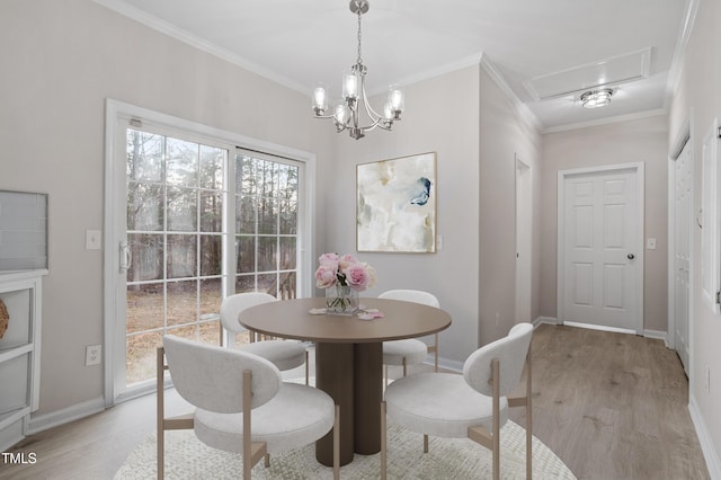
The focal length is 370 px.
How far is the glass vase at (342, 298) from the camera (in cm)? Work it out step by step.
Endpoints: (326, 300), (359, 300)
True span ~ 17.6 cm
Span in the image = 359 - 326 = 33 px
Depth = focal length * true span / span in the image = 370 * 17.6 / 33 = 197.3 cm
